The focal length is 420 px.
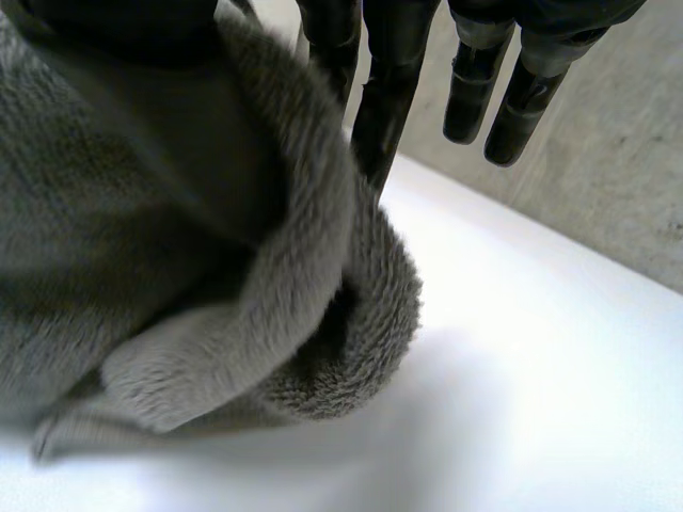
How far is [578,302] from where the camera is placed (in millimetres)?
476

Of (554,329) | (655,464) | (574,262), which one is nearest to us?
(655,464)

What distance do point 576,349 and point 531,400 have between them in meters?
0.100

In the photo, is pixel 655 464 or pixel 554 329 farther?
pixel 554 329

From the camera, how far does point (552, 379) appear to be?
366 millimetres

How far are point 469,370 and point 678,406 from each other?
7.93 inches

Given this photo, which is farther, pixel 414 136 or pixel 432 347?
pixel 414 136

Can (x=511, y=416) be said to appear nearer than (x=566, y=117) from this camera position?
Yes

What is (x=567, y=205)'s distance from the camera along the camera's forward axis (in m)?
0.632

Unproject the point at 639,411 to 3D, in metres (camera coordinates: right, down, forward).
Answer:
(0.263, 0.138, 0.362)

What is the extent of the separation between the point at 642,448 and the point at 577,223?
37.2 centimetres

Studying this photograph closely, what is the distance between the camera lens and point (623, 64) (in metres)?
0.554

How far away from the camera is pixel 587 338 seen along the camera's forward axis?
1.391 ft

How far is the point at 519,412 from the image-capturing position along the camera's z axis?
330mm

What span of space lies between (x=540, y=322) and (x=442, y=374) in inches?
5.91

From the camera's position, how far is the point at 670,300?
21.02 inches

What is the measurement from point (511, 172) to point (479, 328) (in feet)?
1.228

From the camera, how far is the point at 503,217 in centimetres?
64.3

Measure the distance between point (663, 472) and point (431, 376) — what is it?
18.9 centimetres

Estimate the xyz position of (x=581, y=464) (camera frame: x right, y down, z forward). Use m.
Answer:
(0.182, 0.158, 0.311)

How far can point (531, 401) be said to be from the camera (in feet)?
1.122

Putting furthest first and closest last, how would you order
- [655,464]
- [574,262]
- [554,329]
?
[574,262], [554,329], [655,464]

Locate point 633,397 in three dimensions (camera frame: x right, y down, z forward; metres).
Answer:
(0.266, 0.130, 0.374)
